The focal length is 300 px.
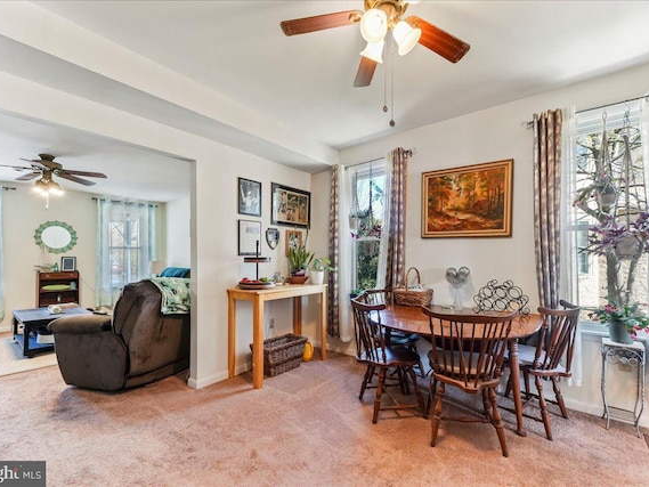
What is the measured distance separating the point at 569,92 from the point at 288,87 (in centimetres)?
229

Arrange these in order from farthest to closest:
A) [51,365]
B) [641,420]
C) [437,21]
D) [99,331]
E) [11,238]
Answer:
[11,238], [51,365], [99,331], [641,420], [437,21]

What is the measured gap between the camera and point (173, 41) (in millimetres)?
1956

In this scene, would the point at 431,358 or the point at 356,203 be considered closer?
the point at 431,358

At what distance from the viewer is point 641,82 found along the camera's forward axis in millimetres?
2122

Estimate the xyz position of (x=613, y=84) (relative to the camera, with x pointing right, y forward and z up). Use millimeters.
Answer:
(2192, 2225, 1201)

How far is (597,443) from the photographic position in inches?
76.0

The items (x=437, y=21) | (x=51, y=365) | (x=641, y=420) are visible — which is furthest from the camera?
(x=51, y=365)

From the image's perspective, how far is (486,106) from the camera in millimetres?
2732

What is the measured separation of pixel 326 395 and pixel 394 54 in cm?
275

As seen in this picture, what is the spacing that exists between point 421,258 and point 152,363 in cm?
284

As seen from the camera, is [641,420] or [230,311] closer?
[641,420]

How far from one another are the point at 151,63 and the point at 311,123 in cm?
149

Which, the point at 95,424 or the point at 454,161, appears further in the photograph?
the point at 454,161

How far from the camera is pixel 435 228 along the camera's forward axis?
3060 mm

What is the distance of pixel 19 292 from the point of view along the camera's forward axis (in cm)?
529

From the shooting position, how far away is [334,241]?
3.76 meters

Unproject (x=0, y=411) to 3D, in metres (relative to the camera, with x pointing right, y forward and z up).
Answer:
(-2.55, 2.45, -1.33)

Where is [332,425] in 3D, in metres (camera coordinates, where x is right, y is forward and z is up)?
(0.06, 2.18, -1.32)

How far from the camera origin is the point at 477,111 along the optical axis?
2.82 meters

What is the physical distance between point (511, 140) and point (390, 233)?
139 centimetres

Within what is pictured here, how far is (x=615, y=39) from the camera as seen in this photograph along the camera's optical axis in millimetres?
1876

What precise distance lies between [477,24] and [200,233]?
272cm
